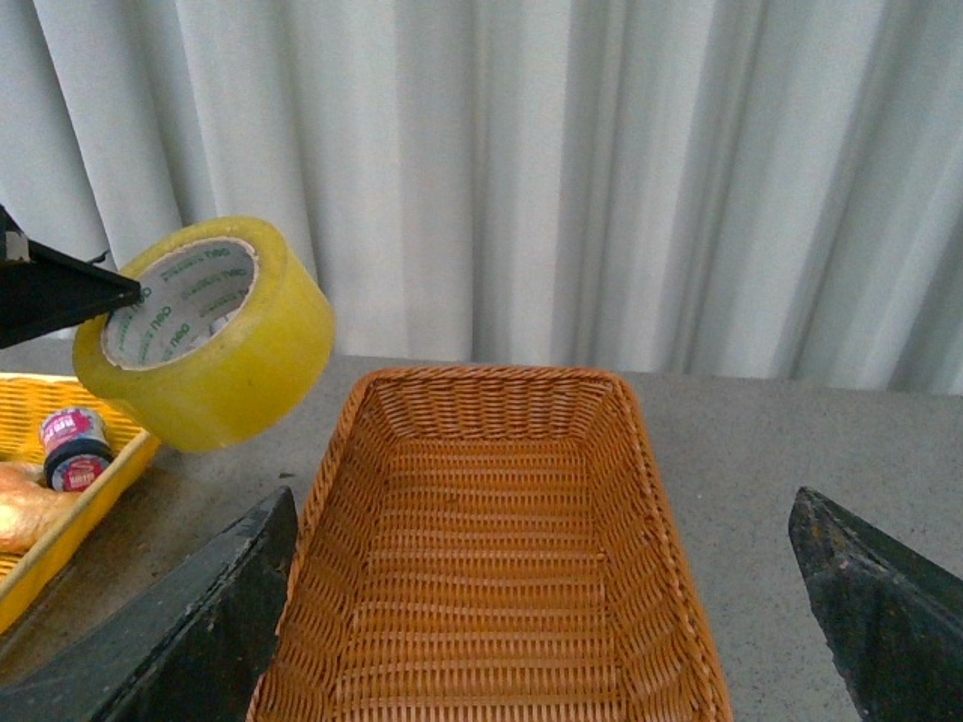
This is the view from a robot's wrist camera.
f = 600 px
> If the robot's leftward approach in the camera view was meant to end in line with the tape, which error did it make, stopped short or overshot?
stopped short
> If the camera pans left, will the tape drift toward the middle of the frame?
yes
